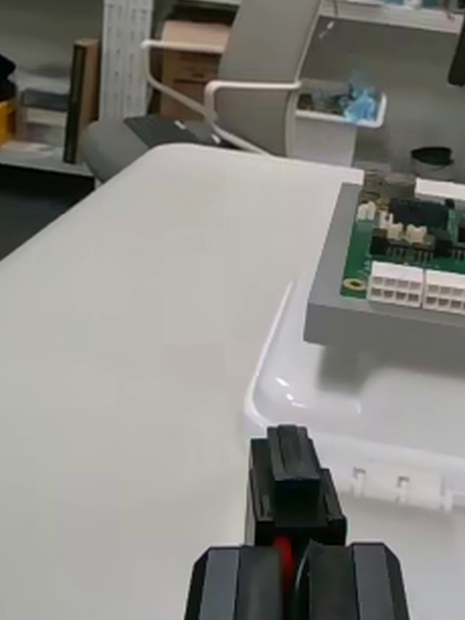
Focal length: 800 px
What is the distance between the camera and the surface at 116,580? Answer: 36.1 cm
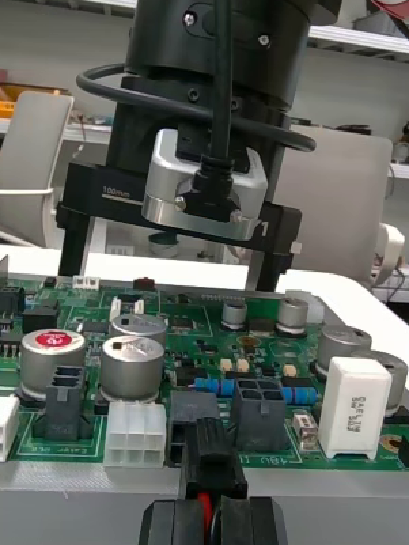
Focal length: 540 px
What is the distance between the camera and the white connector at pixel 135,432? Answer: 13.0 cm
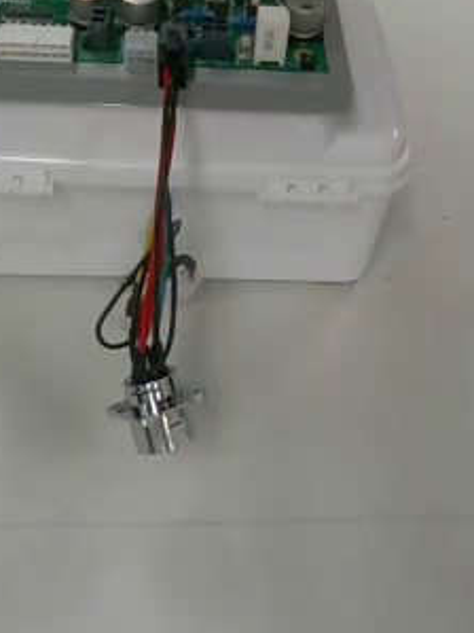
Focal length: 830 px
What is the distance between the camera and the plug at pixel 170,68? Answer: 34.7 cm
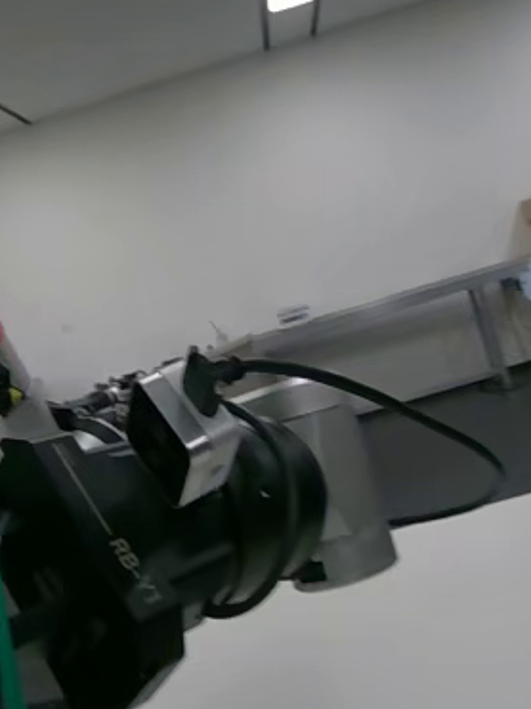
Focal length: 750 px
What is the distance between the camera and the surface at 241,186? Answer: 541.4 cm
